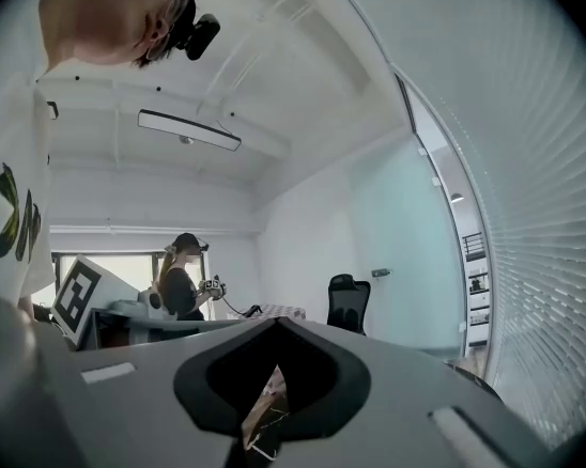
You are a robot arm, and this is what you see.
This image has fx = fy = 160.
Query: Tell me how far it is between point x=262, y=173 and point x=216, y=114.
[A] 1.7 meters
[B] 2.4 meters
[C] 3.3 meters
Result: A
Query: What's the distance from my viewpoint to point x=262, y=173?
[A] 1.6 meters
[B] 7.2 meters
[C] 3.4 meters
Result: C
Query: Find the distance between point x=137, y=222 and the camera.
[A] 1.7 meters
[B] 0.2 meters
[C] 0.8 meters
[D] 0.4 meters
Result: A
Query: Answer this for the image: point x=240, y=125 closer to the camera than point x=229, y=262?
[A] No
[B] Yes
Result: B
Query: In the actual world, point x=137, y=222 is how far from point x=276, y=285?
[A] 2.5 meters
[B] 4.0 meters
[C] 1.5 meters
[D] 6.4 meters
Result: A
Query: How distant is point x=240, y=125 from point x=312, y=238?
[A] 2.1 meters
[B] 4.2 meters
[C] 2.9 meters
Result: A
